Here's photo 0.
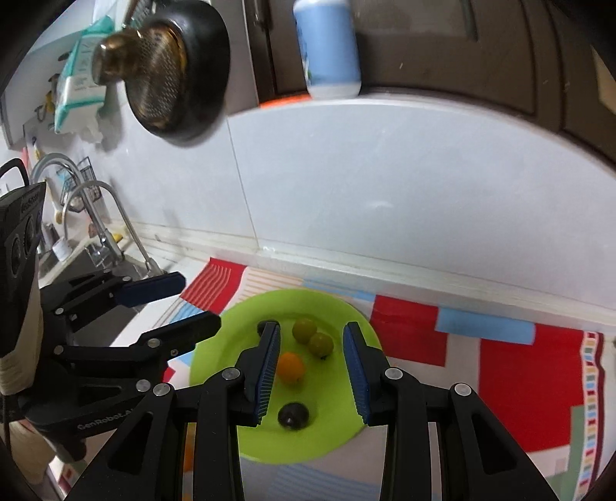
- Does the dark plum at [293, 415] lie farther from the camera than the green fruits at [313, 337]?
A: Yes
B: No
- B: No
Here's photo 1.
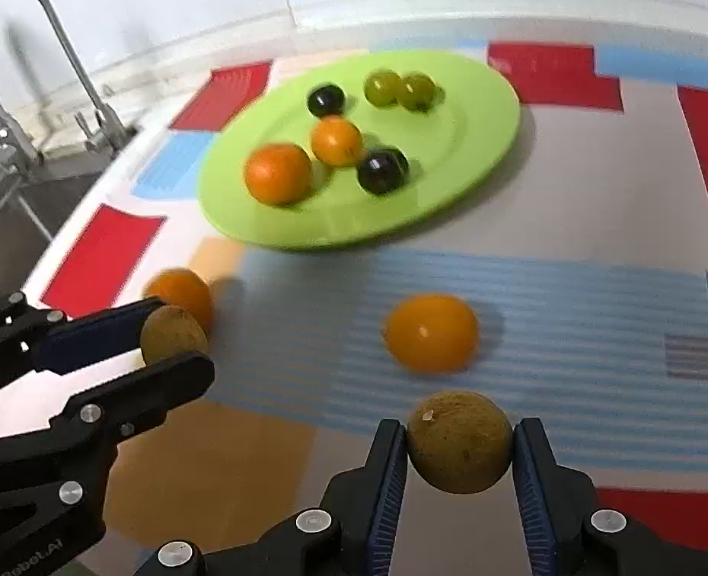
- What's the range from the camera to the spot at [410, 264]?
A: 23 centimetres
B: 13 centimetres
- A: 23 centimetres
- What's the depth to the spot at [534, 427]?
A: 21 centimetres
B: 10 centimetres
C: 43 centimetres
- B: 10 centimetres
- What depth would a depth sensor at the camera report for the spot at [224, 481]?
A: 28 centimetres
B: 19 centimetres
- B: 19 centimetres
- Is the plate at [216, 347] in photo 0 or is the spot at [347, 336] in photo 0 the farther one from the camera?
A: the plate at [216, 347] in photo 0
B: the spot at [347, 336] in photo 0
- A: the plate at [216, 347] in photo 0
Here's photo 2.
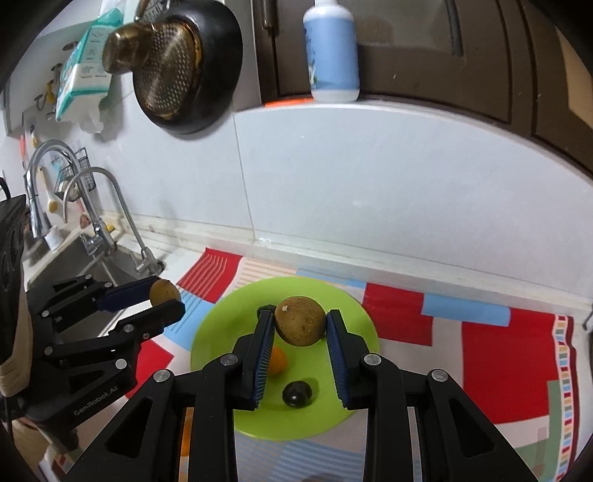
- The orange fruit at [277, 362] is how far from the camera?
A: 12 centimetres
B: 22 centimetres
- B: 22 centimetres
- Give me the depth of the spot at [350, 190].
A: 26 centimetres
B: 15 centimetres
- A: 26 centimetres
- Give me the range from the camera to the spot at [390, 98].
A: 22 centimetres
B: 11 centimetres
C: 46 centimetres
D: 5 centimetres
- A: 22 centimetres
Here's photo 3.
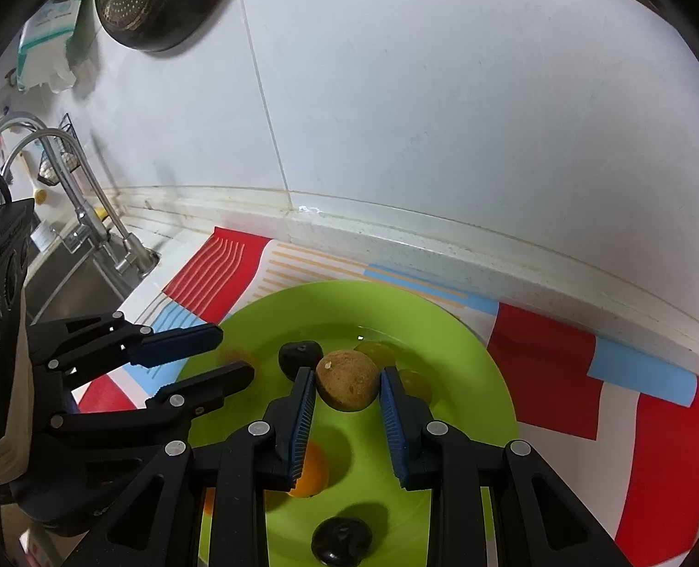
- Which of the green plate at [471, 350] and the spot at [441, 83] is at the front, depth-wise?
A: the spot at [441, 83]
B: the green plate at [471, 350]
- A: the spot at [441, 83]
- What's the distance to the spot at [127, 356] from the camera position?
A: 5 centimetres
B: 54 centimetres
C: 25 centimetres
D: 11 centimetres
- D: 11 centimetres
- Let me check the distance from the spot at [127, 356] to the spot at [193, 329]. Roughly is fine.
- 4 centimetres
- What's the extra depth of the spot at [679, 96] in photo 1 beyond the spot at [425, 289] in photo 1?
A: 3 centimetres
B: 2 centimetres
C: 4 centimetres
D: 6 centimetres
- C: 4 centimetres
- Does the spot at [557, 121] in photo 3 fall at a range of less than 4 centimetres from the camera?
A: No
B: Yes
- A: No
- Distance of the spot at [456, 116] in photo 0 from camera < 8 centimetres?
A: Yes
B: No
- B: No
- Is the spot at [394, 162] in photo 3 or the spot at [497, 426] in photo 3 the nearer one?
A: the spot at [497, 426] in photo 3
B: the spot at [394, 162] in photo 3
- A: the spot at [497, 426] in photo 3
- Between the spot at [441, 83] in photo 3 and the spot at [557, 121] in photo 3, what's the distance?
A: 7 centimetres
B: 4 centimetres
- A: 7 centimetres
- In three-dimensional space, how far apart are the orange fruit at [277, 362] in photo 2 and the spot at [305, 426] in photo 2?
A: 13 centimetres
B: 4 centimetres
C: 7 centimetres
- C: 7 centimetres
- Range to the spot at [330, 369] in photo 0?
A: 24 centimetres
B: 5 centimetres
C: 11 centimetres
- A: 24 centimetres
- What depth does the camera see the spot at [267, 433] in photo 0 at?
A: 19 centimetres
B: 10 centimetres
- A: 19 centimetres
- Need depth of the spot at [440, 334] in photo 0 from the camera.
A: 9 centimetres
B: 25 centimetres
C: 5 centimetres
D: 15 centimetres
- B: 25 centimetres
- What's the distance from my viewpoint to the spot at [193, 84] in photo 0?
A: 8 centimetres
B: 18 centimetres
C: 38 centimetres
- B: 18 centimetres
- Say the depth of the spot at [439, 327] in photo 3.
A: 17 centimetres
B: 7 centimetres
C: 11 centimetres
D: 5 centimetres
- A: 17 centimetres
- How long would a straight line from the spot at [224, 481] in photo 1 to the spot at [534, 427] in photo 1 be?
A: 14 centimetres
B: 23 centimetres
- A: 14 centimetres
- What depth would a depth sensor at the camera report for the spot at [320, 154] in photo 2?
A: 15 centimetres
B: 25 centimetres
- B: 25 centimetres
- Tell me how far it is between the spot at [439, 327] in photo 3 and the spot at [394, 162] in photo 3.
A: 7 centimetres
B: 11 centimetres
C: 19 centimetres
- B: 11 centimetres
